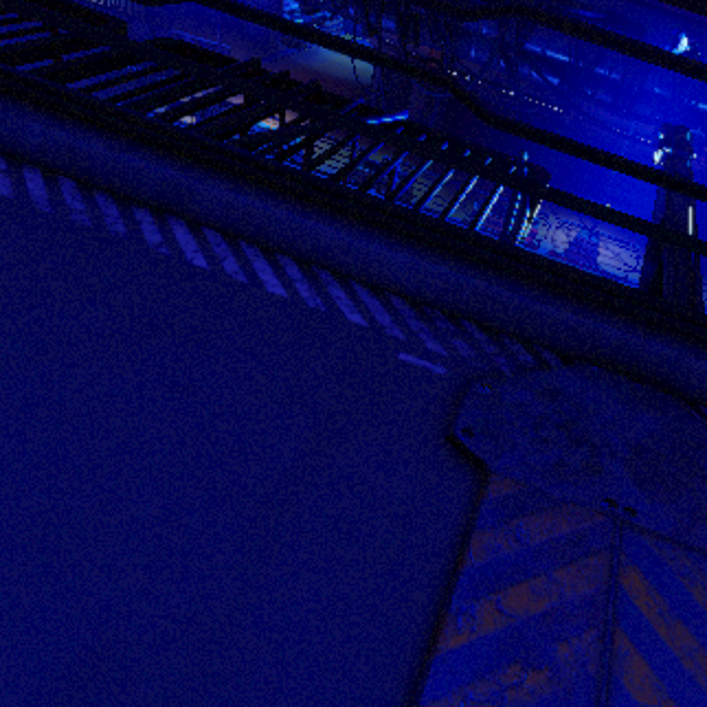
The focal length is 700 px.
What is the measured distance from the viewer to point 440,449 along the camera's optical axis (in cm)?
205

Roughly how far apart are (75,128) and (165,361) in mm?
1312

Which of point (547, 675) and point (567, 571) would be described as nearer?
point (547, 675)

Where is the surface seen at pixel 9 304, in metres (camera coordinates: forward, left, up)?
(2.29, 0.98, 0.14)

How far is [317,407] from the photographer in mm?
2120

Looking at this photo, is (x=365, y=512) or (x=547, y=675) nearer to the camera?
(x=547, y=675)

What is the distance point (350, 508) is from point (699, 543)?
989mm

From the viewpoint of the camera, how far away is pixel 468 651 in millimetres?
1501

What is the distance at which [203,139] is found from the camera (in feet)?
9.62

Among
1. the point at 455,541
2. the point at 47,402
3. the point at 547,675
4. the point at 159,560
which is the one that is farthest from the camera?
the point at 47,402

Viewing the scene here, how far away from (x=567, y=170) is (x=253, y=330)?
26.5 meters

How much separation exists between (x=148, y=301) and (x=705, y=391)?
77.4 inches

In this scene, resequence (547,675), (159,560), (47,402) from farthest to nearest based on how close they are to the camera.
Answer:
1. (47,402)
2. (159,560)
3. (547,675)

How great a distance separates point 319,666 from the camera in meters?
1.47

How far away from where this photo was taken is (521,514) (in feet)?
6.05

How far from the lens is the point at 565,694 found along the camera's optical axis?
4.72 ft

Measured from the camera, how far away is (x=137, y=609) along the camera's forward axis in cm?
154

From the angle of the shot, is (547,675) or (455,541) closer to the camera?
(547,675)

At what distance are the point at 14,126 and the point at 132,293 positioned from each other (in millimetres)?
1058

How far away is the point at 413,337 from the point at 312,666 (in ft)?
4.19

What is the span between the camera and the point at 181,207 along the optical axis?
113 inches

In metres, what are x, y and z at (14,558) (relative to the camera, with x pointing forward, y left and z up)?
(1.61, 0.69, -0.43)

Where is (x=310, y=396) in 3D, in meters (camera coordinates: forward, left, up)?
(2.15, 0.11, -0.13)
